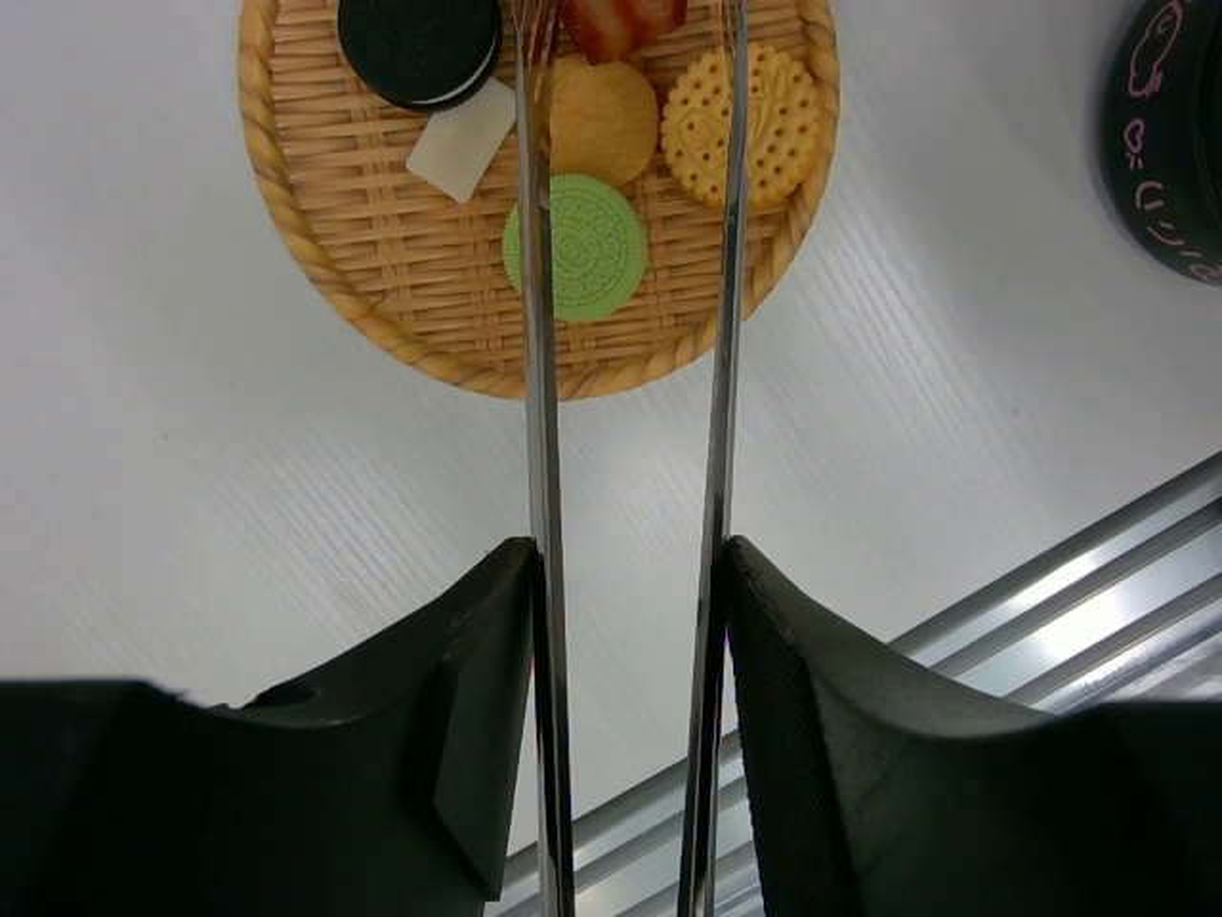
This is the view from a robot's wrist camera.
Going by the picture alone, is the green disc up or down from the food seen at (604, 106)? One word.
down

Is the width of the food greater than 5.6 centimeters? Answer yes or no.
no

